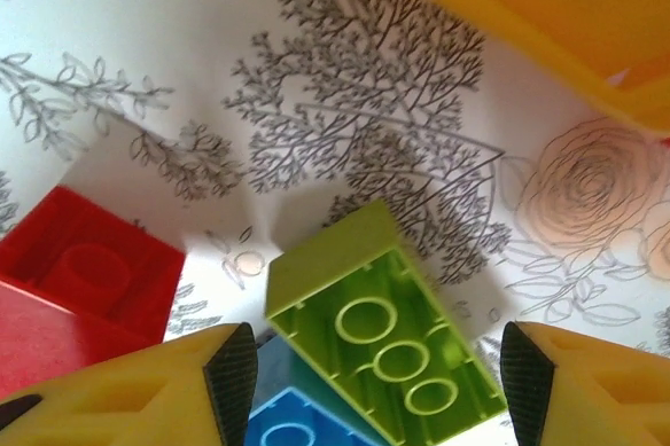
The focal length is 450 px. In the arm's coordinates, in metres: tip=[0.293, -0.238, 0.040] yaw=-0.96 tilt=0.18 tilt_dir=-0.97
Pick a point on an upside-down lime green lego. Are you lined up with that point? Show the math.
Upside-down lime green lego: at (390, 345)
Going straight down, the gripper lands at: (375, 325)
Error right in the picture ~ 0.003 m
Error up in the picture ~ -0.006 m
Picture right, in the arm's axes = (cos(yaw), sin(yaw)) = (cos(-0.96), sin(-0.96)) = (0.574, -0.819)
Picture up, in the arm's axes = (-sin(yaw), cos(yaw)) = (0.819, 0.574)
Move = error right * picture right + error up * picture up = 0.003 * (0.574, -0.819) + (-0.006) * (0.819, 0.574) = (-0.003, -0.006) m
New position = tip + move = (0.293, -0.238) + (-0.003, -0.006) = (0.290, -0.244) m
Distance to move = sqrt((-0.003)**2 + (-0.006)**2) = 0.007 m
Lined up (within 0.02 m)? 0.007 < 0.02, so yes
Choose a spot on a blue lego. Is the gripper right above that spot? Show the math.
Blue lego: at (286, 431)
Going straight down, the gripper lands at: (375, 325)
Error right in the picture ~ -0.023 m
Error up in the picture ~ -0.034 m
Picture right, in the arm's axes = (cos(yaw), sin(yaw)) = (cos(-0.96), sin(-0.96)) = (0.574, -0.819)
Picture up, in the arm's axes = (-sin(yaw), cos(yaw)) = (0.819, 0.574)
Move = error right * picture right + error up * picture up = -0.023 * (0.574, -0.819) + (-0.034) * (0.819, 0.574) = (-0.041, -0.001) m
New position = tip + move = (0.293, -0.238) + (-0.041, -0.001) = (0.252, -0.239) m
Distance to move = sqrt((-0.041)**2 + (-0.001)**2) = 0.041 m
Lined up (within 0.02 m)? 0.041 >= 0.02, so no
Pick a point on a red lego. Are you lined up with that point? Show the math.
Red lego: at (82, 271)
Going straight down, the gripper lands at: (375, 325)
Error right in the picture ~ -0.055 m
Error up in the picture ~ 0.021 m
Picture right, in the arm's axes = (cos(yaw), sin(yaw)) = (cos(-0.96), sin(-0.96)) = (0.574, -0.819)
Picture up, in the arm's axes = (-sin(yaw), cos(yaw)) = (0.819, 0.574)
Move = error right * picture right + error up * picture up = -0.055 * (0.574, -0.819) + 0.021 * (0.819, 0.574) = (-0.014, 0.057) m
New position = tip + move = (0.293, -0.238) + (-0.014, 0.057) = (0.279, -0.181) m
Distance to move = sqrt((-0.014)**2 + 0.057**2) = 0.059 m
Lined up (within 0.02 m)? 0.059 >= 0.02, so no
